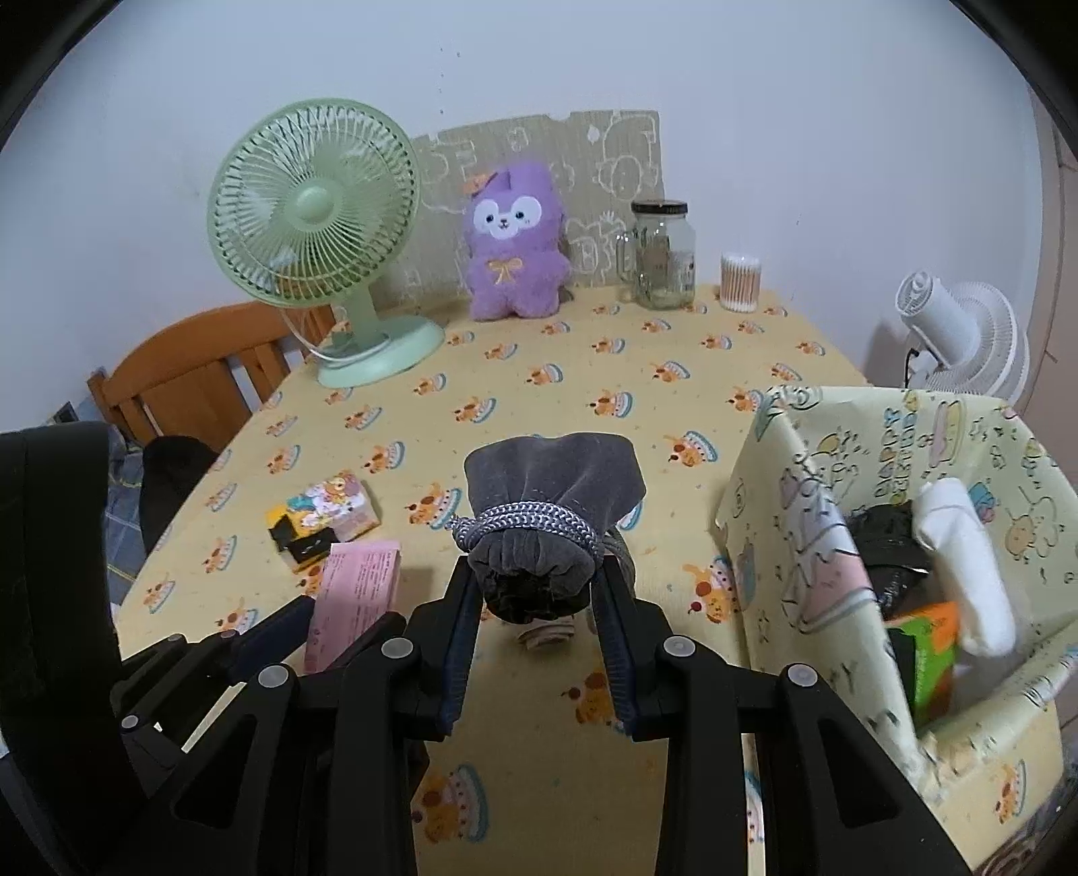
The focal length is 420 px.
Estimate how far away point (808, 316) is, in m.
0.583
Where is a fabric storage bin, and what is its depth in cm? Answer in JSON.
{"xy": [825, 451], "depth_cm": 16.0}
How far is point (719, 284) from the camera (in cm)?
57.0
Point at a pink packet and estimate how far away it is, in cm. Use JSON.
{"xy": [361, 573], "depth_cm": 17.2}
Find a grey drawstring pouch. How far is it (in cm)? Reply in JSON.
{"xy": [533, 573], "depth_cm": 10.1}
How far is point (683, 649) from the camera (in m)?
0.075
